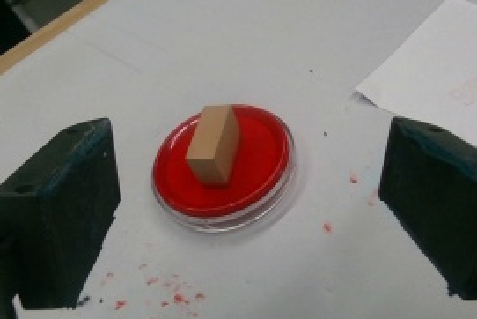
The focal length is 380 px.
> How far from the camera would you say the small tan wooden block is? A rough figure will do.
18 cm
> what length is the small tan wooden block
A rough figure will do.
4 cm
